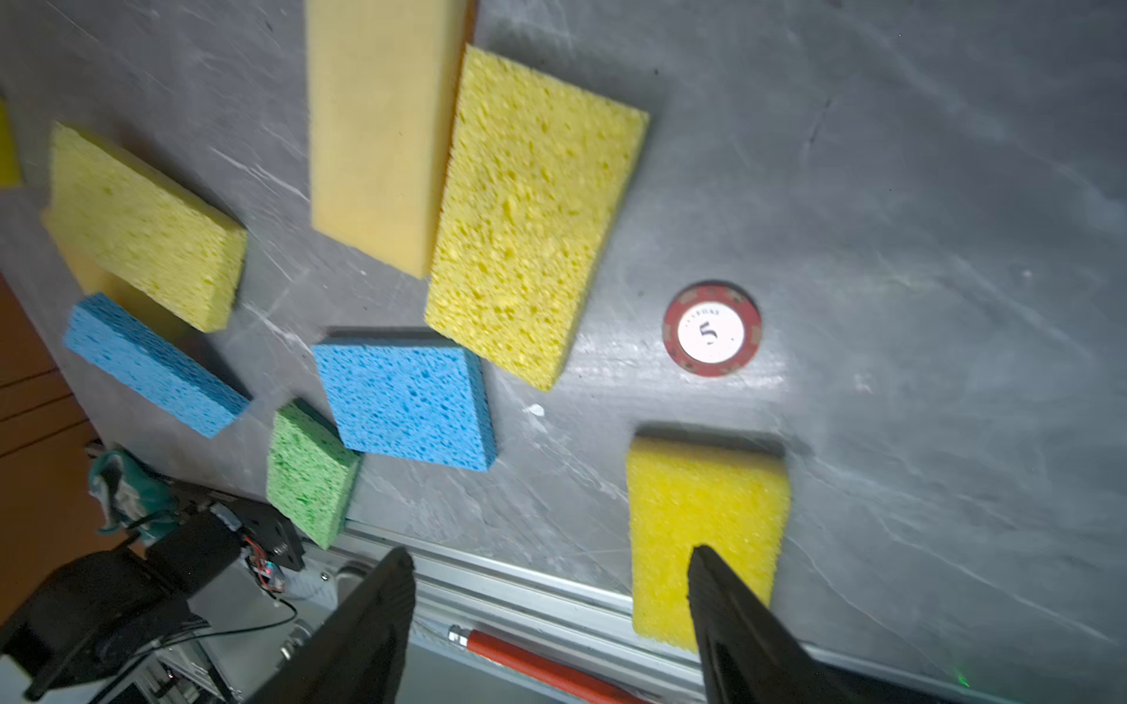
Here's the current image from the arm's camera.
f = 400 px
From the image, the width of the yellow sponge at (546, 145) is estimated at 7.6 centimetres.
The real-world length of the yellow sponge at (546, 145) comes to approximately 11.9 centimetres.
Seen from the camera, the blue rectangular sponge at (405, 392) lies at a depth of 23.8 centimetres.
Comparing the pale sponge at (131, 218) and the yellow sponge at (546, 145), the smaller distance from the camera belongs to the yellow sponge.
